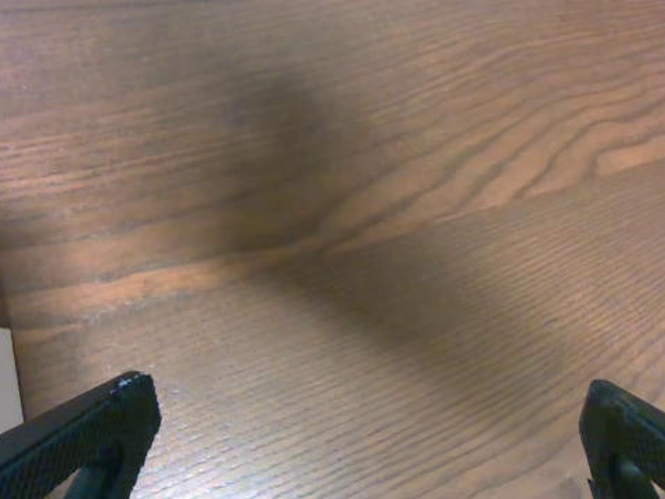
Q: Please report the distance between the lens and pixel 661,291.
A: It's roughly 0.315 metres from the lens.
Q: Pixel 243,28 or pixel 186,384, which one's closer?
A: pixel 186,384
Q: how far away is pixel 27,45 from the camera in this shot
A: 0.280 metres from the camera.
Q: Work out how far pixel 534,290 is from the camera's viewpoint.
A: 0.298 metres or so.
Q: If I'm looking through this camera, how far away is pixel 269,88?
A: 0.301 metres or so.
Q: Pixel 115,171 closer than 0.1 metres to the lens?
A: nope
